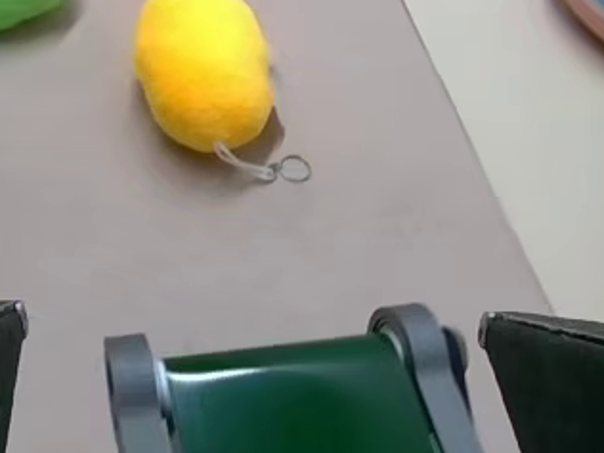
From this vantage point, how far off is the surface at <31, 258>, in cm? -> ~32.3 centimeters
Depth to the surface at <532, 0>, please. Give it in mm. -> ~515 millimeters
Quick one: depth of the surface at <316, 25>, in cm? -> ~46.4 centimeters
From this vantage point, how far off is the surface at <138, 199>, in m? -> ~0.356 meters
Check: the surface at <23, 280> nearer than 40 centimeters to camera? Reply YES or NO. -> YES
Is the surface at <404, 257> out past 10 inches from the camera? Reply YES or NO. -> YES
